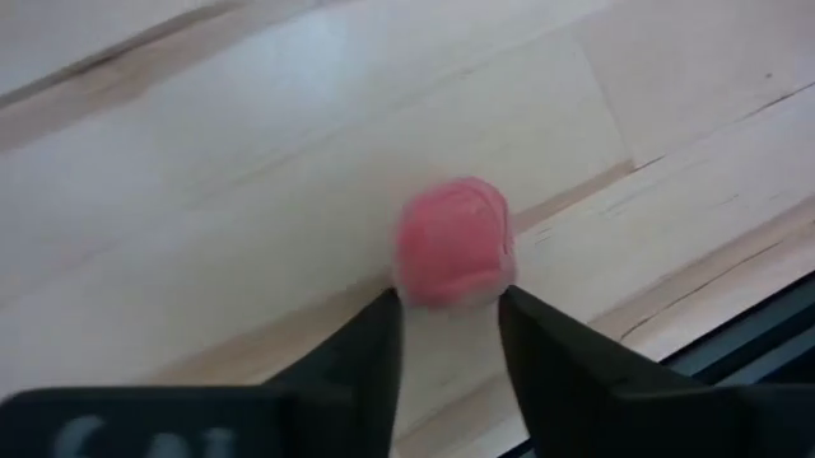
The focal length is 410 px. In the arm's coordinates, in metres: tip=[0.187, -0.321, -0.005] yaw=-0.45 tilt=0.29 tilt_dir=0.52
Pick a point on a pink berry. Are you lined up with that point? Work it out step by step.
Pink berry: at (453, 242)
Going straight down, the gripper lands at: (449, 304)
Error right in the image ≈ 0.001 m
Error up in the image ≈ 0.016 m
Image right, in the arm's axes = (cos(yaw), sin(yaw)) = (cos(-0.45), sin(-0.45)) = (0.900, -0.435)
Image up, in the arm's axes = (-sin(yaw), cos(yaw)) = (0.435, 0.900)
Move = error right × image right + error up × image up = 0.001 × (0.900, -0.435) + 0.016 × (0.435, 0.900) = (0.008, 0.014) m
Target = tip + move = (0.187, -0.321) + (0.008, 0.014) = (0.195, -0.307) m
Length of the move = √(0.008² + 0.014²) = 0.016 m
Lined up (within 0.02 m)? 0.016 < 0.02, so yes
